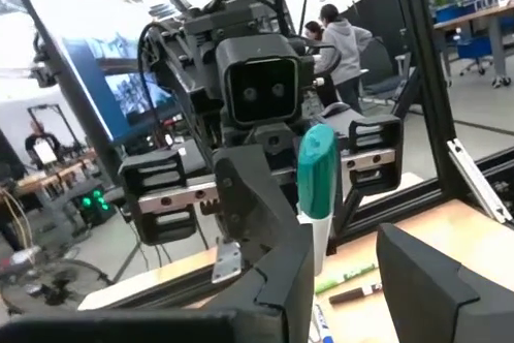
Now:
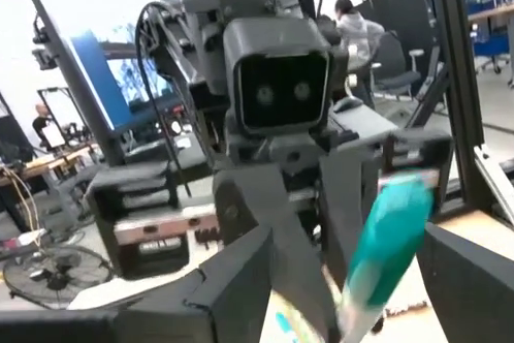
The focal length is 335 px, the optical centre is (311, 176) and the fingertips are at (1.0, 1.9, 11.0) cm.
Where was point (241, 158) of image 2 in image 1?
[233, 144]
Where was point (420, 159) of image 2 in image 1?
[379, 140]
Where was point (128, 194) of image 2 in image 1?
[147, 175]
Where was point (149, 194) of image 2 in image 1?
[163, 174]
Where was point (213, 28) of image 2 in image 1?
[208, 45]
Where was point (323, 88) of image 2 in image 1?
[294, 87]
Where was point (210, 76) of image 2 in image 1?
[207, 85]
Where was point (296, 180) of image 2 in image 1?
[278, 160]
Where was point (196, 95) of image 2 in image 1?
[196, 101]
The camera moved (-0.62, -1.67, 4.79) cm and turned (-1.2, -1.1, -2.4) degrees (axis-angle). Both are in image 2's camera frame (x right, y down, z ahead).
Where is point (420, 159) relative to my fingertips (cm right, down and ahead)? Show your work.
Same point in image 1: (379, 140)
Lens distortion: small
With the camera's turn undone = (379, 140) rotated by (1.2, 1.1, 2.4) degrees = (388, 136)
Shift in x = 388 - 420 = -32 px
Pixels from centre = 388 - 311 = 77 px
Depth = (focal length · move right - pixels from centre · move ahead) / shift = (335 · (-0.62) - 77 · 4.79) / (-32) = (-207.7 - 368.83) / (-32) = -576.53 / (-32) = 18.0 cm
Right of the camera = (x - centre x) · depth / focal length = (420 - 311) · 18.0 / 335 = 5.9 cm
Down from the camera = (y - centre y) · depth / focal length = (159 - 176) · 18.0 / 335 = -0.9 cm
From the fingertips = (right, down, depth) - fingertips = (5.9, -0.9, 18.0) - (1.0, 1.9, 11.0) = (4.9, -2.8, 7.0) cm
Is that point where the fingertips would close? no
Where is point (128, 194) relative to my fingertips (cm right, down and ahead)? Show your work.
Same point in image 1: (147, 175)
Lens distortion: small
With the camera's turn undone = (147, 175) rotated by (1.2, 1.1, 2.4) degrees = (155, 161)
Shift in y = 161 - 194 = -33 px
Pixels from centre = 161 - 176 = -15 px
Depth = (focal length · move down - pixels from centre · move ahead) / shift = (335 · (-1.67) - (-15) · 4.79) / (-33) = (-559.45 - (-71.85)) / (-33) = -487.6 / (-33) = 14.8 cm
Right of the camera = (x - centre x) · depth / focal length = (128 - 311) · 14.8 / 335 = -8.1 cm
Down from the camera = (y - centre y) · depth / focal length = (194 - 176) · 14.8 / 335 = 0.8 cm
From the fingertips = (right, down, depth) - fingertips = (-8.1, 0.8, 14.8) - (1.0, 1.9, 11.0) = (-9.1, -1.1, 3.8) cm
Is that point where the fingertips would close? no
